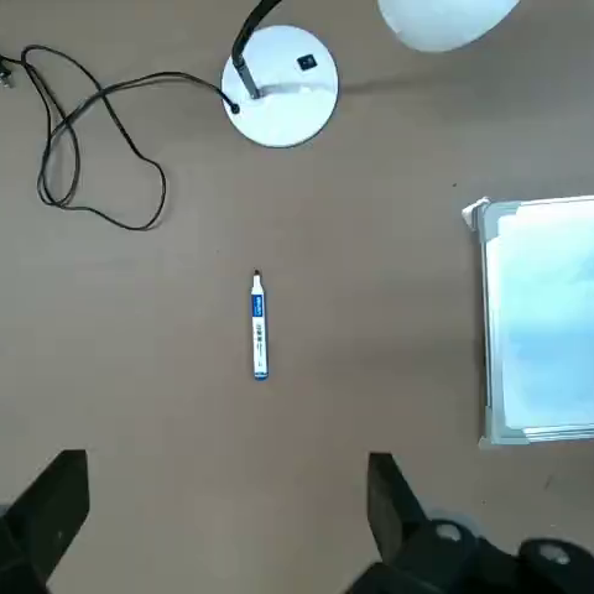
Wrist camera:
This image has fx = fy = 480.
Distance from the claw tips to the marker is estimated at 44.4 cm.
